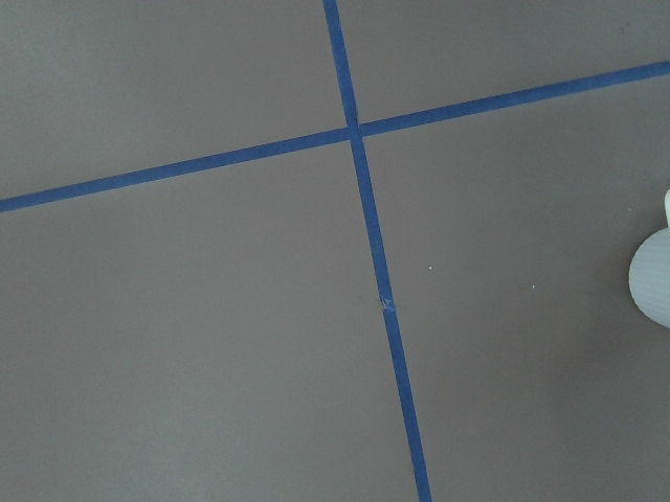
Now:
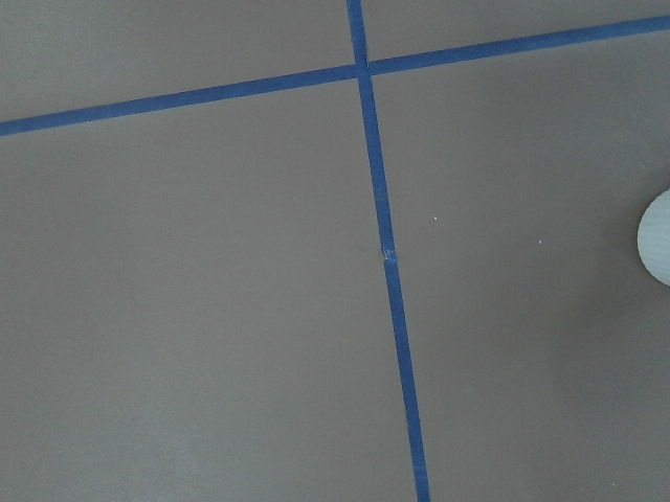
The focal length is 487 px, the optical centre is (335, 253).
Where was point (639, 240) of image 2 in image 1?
[630, 281]
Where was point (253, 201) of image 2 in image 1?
[257, 258]
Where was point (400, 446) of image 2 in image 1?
[407, 487]
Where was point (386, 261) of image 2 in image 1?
[385, 311]
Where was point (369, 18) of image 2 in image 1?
[358, 83]
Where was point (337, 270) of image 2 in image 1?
[339, 320]
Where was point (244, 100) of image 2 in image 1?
[245, 165]
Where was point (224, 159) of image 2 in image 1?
[229, 220]
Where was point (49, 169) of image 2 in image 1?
[69, 237]
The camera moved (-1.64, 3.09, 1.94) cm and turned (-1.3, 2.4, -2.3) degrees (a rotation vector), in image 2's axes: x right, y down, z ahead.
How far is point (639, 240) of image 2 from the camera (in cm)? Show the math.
In image 1: (630, 281)
Lens distortion: small
Without the rotation = (630, 281) rotated by (1.3, -2.4, 2.3) degrees = (601, 281)
Shift in y = 281 - 240 = 41 px
Pixels from centre = 281 - 253 = 28 px
Depth = (focal length * move down - pixels from centre * move ahead) / shift = (487 * 3.09 - 28 * 1.94) / 41 = (1504.83 - 54.32) / 41 = 1450.51 / 41 = 35.4 cm
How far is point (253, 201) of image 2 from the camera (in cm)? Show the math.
In image 1: (257, 258)
Lens distortion: small
Without the rotation = (257, 258) rotated by (1.3, -2.4, 2.3) degrees = (236, 243)
Shift in y = 243 - 201 = 42 px
Pixels from centre = 243 - 253 = -10 px
Depth = (focal length * move down - pixels from centre * move ahead) / shift = (487 * 3.09 - (-10) * 1.94) / 42 = (1504.83 - (-19.4)) / 42 = 1524.23 / 42 = 36.3 cm
